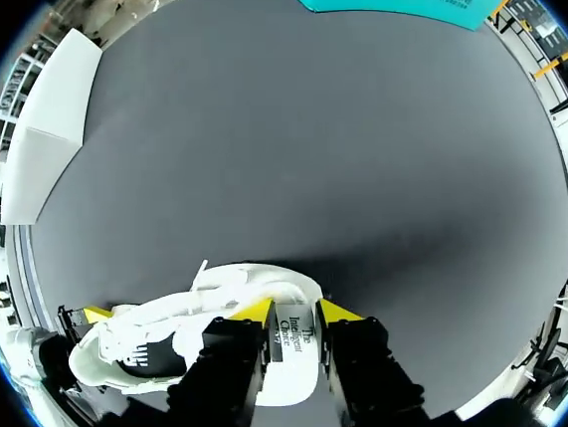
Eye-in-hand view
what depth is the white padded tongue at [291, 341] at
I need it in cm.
10.8
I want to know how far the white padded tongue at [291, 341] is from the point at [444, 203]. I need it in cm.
19.0
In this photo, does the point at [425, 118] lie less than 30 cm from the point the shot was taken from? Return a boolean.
true
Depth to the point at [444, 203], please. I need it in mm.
166
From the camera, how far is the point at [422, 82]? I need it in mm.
171
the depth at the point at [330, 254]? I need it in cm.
17.6
